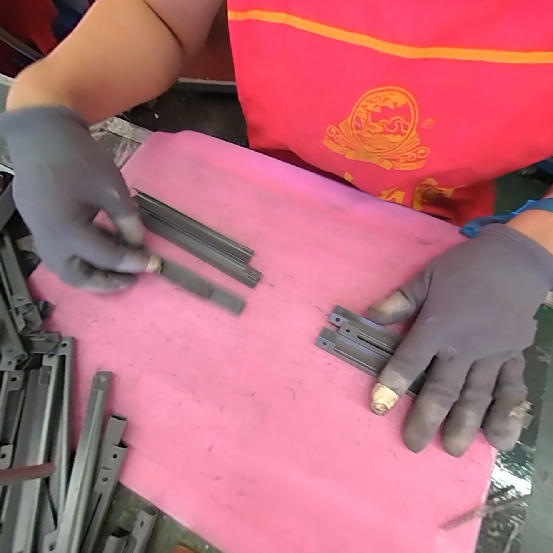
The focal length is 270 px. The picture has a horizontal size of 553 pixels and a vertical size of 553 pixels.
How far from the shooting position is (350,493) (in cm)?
19.5

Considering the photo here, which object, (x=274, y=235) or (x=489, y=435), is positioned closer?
(x=489, y=435)

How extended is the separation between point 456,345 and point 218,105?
1.419 meters

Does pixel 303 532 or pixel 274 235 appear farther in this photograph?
pixel 274 235

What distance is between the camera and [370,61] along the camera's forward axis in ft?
0.580

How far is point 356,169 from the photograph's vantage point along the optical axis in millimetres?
231

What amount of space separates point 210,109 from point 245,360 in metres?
1.339

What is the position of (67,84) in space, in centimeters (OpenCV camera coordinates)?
(-16.1, -14.8, 20.6)

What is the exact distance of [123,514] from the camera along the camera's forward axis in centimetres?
20.1

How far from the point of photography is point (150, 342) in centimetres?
23.7

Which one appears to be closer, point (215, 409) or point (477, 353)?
point (477, 353)

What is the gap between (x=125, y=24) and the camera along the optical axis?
9.94 inches

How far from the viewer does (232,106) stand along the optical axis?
129.8 cm

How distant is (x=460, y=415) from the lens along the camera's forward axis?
18.8 centimetres

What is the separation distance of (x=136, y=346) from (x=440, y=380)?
247 millimetres

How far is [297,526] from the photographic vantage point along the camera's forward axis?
190 millimetres

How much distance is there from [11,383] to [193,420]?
0.472ft

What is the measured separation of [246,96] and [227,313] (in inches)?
8.03

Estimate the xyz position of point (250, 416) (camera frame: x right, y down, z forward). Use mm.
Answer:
(-20, 112, 213)

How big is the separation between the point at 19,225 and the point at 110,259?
5.93 inches

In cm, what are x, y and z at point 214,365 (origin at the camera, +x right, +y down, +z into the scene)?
(-5.3, 7.6, 22.7)
